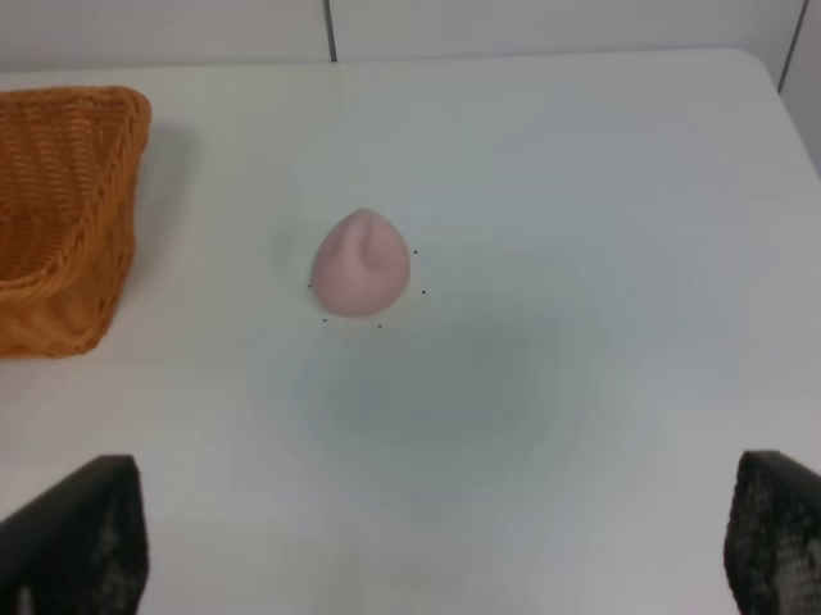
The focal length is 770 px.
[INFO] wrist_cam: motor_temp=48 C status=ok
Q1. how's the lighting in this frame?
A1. fairly even, slightly dim

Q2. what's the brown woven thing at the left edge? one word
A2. basket

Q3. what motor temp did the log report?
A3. 48 C

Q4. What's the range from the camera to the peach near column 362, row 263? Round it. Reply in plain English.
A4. It's 47 cm away.

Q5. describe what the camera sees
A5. A rounded pink object with a pointed top sits on a pale tabletop, with a brown woven container at the left edge and dark gripper fingers in the lower corners.

